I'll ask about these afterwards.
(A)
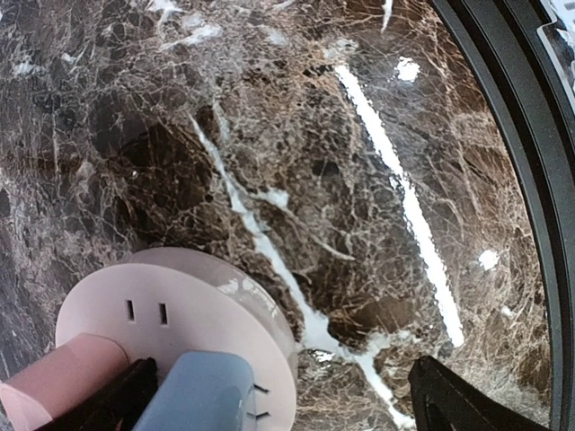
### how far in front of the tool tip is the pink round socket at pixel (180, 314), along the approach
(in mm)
9

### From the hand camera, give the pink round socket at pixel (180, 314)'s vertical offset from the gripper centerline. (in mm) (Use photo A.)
up by 21

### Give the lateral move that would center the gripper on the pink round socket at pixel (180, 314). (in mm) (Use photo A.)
left by 35

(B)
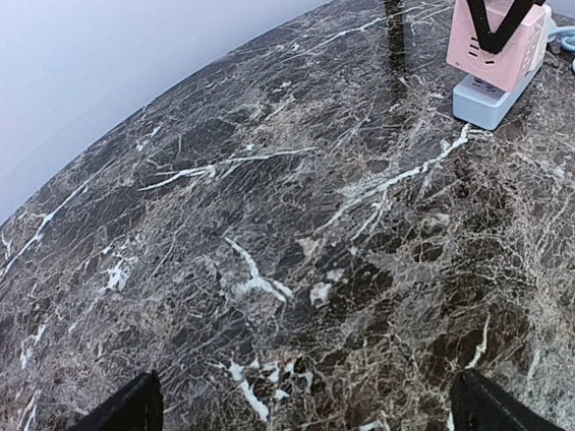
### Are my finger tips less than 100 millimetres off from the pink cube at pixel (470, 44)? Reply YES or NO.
NO

